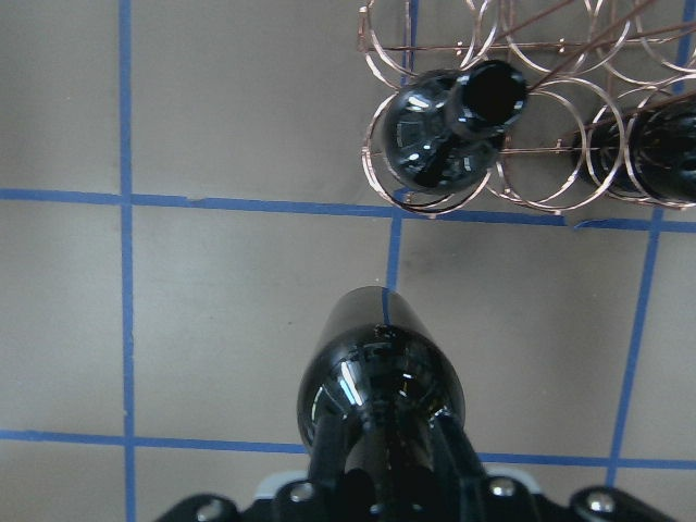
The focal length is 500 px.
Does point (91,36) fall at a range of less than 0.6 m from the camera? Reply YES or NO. YES
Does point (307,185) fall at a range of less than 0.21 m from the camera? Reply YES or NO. NO
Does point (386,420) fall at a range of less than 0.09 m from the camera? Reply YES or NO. NO
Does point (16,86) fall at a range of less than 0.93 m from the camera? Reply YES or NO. YES
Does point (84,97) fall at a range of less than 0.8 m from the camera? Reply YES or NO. YES
